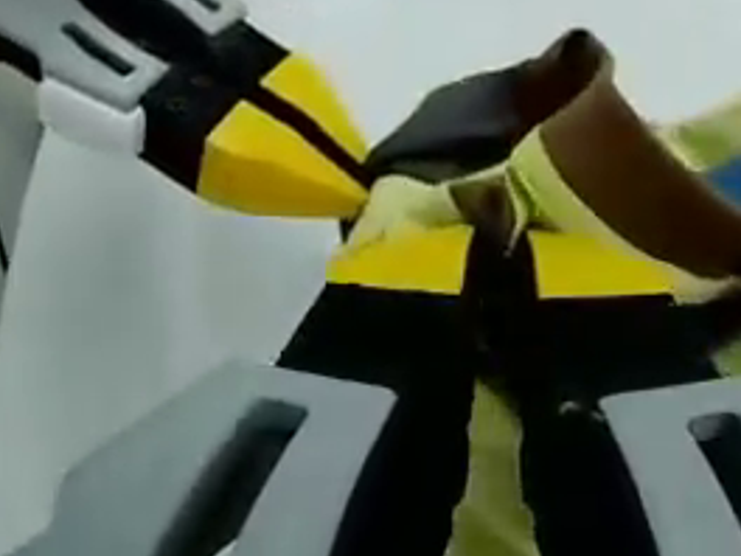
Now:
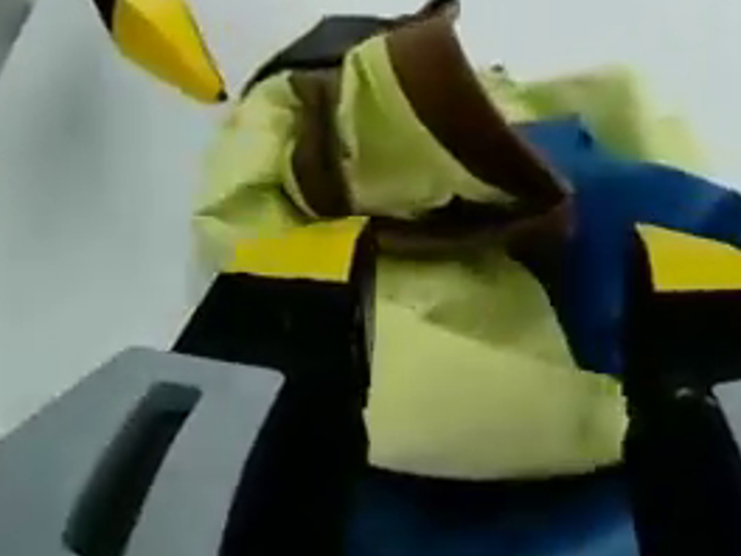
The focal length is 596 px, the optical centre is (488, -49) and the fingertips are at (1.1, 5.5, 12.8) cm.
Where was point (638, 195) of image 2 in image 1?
out of view
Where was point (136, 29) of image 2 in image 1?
[235, 174]
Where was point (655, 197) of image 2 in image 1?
out of view
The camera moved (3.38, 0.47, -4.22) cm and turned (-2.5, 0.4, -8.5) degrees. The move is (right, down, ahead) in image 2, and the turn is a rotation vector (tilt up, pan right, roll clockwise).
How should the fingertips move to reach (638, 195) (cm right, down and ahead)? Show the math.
Same point in image 1: out of view, so can't triangulate
Estimated depth ≈ 14.6 cm
Right of the camera ≈ 4.0 cm
Down from the camera ≈ 6.5 cm
Offset = (right, down, depth) − fingertips = (4.0, 6.5, 14.6) − (1.1, 5.5, 12.8) = (2.9, 1.0, 1.8) cm
Between the fingers? no
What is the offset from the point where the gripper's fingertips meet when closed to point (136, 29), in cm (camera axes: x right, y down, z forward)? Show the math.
Same point in image 1: (235, 174)
Lens distortion: too large to triangulate
Estimated depth ≈ 15.2 cm
Right of the camera ≈ -10.3 cm
Down from the camera ≈ 2.3 cm
Offset = (right, down, depth) − fingertips = (-10.3, 2.3, 15.2) − (1.1, 5.5, 12.8) = (-11.4, -3.2, 2.4) cm
Between the fingers? no
